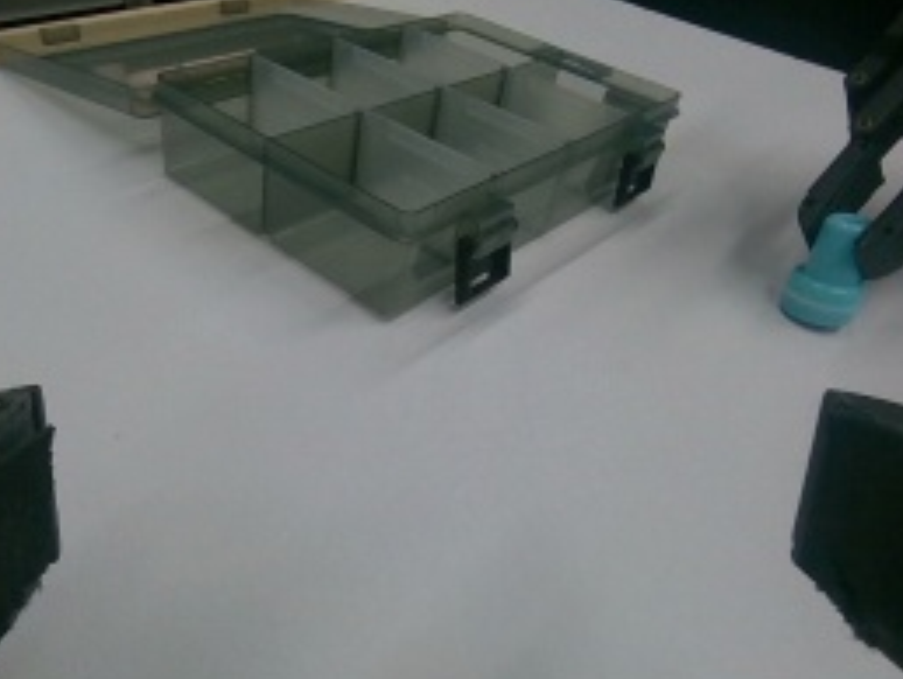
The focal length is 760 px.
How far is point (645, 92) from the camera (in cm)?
35.2
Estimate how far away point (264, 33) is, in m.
0.446
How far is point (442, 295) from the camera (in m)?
0.274
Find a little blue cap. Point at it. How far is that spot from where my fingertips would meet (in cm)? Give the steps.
Where the fingertips would meet: pixel (422, 414), depth ≈ 11.4 cm
Little blue cap: pixel (817, 299), depth ≈ 28.3 cm
Forward = object depth − fingertip depth = 28.3 − 11.4 = 16.9 cm
Right of the fingertips ≈ 16.3 cm
Down from the fingertips ≈ -3.2 cm
Distance = √(forward² + right² + down²) = √(16.9² + 16.3² + (-3.2)²) = 23.7 cm
